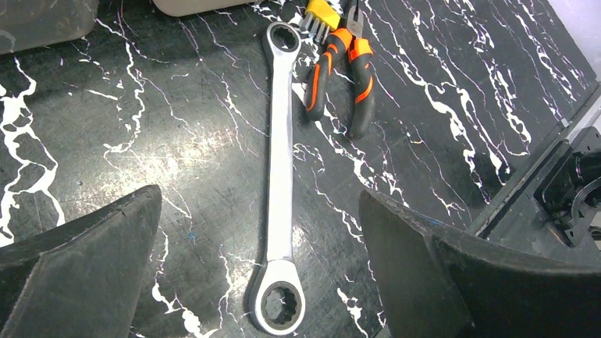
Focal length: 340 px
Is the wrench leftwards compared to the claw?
nope
